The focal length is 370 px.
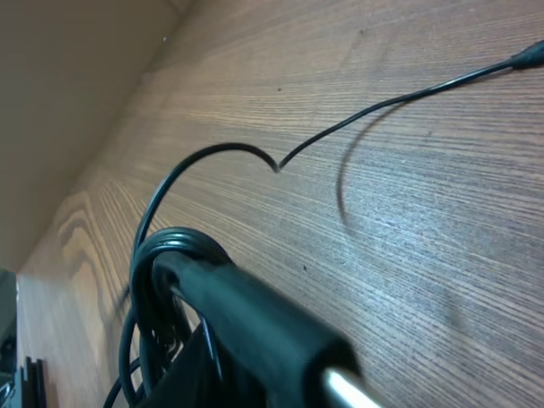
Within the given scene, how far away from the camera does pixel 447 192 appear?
0.188m

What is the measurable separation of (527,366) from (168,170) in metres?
0.378

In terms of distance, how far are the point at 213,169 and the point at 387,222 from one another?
0.661 ft

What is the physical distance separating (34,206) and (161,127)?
396mm

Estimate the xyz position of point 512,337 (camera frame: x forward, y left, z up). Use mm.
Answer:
(143, -89, -49)

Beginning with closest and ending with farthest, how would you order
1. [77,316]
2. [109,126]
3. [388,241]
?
[388,241] → [77,316] → [109,126]

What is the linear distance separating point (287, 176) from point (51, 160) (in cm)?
63.4

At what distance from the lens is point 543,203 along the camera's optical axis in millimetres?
158

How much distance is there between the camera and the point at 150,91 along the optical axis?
673 mm

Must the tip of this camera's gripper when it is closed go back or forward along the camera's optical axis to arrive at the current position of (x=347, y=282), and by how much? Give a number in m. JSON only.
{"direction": "forward", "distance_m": 0.105}

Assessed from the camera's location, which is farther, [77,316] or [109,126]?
[109,126]

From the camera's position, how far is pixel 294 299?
217mm

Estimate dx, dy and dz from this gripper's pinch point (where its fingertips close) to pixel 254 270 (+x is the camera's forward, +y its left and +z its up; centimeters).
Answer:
(15.7, 0.4, -1.1)

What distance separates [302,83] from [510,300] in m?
0.235

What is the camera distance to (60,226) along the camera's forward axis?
2.180 feet

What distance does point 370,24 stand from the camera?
0.981 ft

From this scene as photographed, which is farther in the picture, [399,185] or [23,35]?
[23,35]

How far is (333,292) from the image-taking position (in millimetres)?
202

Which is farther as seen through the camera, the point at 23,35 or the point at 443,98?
the point at 23,35

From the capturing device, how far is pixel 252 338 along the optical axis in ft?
0.214

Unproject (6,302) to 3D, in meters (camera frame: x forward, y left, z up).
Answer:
(1.652, 1.280, -0.474)

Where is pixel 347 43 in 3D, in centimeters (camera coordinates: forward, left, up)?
(30.8, -6.2, 13.2)

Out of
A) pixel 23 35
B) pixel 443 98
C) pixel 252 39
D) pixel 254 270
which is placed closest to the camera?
pixel 443 98

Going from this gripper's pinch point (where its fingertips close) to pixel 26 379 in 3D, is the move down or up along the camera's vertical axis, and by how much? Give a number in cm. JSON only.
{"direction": "down", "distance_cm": 16.1}

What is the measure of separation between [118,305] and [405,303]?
290 mm

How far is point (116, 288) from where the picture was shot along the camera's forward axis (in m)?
0.381

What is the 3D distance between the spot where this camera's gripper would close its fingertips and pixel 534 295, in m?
0.118
